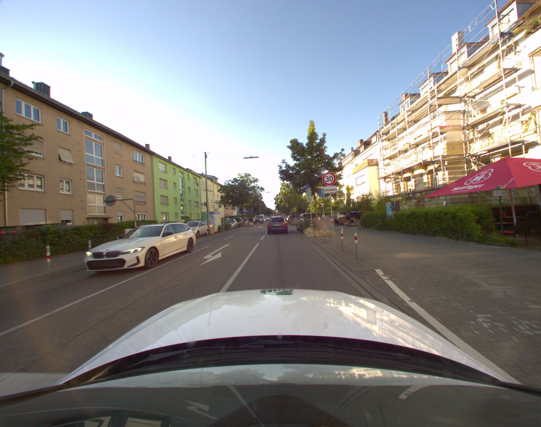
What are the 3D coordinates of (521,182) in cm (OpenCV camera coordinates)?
(778, -92, 638)

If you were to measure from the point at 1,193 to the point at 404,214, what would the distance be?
17.9 m

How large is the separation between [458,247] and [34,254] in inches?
689

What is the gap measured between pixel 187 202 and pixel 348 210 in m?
32.9

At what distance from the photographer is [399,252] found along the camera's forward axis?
21.5 feet

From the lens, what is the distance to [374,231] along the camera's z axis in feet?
42.2

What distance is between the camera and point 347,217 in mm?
21260

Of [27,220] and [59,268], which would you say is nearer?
[59,268]

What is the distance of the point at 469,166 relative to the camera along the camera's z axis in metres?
14.6

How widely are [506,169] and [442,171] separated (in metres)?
9.22

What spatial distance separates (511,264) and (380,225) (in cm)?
894

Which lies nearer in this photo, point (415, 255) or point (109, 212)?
point (415, 255)

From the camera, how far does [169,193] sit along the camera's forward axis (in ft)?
115

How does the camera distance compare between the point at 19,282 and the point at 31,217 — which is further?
the point at 31,217

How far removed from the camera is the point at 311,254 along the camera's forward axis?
744 cm

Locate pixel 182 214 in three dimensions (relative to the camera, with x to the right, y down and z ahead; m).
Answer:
(-18.17, 0.45, 40.07)

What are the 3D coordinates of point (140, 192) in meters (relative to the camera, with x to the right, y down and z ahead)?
(-18.53, -2.74, 28.03)

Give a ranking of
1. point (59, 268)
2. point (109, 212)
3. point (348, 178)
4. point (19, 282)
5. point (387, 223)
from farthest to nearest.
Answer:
point (348, 178) > point (109, 212) > point (387, 223) > point (59, 268) > point (19, 282)

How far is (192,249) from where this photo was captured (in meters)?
9.49

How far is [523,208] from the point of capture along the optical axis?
35.7ft

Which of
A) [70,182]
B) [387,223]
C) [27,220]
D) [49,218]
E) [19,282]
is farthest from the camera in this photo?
[70,182]

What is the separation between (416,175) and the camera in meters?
18.4

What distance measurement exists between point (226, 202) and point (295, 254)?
3401 centimetres
